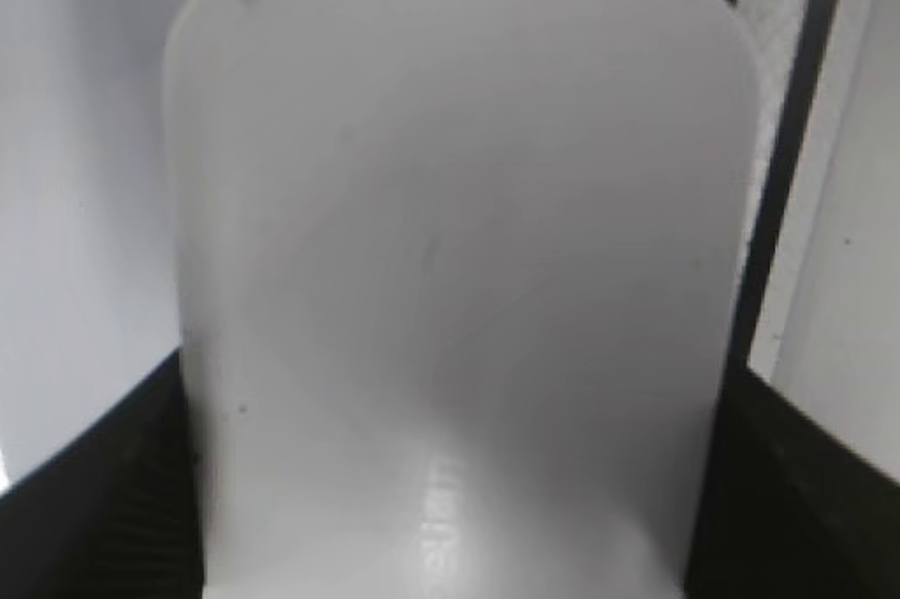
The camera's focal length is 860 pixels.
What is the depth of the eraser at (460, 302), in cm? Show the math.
Physical size ≈ 6.0 cm
Edges: (180, 302), (733, 302)
Size in pixels = 733 - 180 = 553 px
Depth = focal length × physical size / size in pixels = 860 × 6.0 / 553 = 9.3 cm
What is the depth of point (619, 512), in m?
0.10
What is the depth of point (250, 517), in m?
0.10
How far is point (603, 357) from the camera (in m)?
0.09
